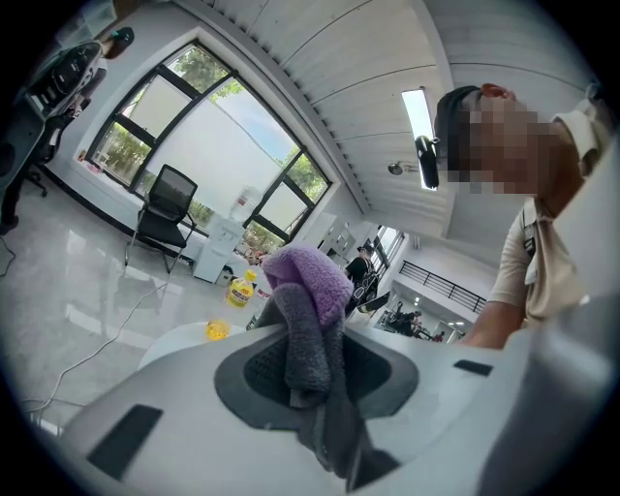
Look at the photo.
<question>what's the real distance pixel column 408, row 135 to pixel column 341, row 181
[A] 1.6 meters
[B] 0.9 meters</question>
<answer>[A]</answer>
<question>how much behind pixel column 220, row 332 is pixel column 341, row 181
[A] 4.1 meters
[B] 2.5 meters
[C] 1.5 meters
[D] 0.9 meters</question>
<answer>[B]</answer>
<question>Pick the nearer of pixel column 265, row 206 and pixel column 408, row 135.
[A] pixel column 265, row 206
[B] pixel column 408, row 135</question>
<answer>[B]</answer>
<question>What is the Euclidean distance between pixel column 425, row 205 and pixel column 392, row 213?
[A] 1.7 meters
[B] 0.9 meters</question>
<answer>[B]</answer>
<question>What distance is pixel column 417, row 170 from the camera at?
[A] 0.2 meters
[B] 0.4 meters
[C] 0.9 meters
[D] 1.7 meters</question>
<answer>[D]</answer>
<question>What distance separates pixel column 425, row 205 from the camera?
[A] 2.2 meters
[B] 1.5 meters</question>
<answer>[A]</answer>
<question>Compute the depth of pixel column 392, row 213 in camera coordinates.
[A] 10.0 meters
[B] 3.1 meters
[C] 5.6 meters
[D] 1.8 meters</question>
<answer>[B]</answer>
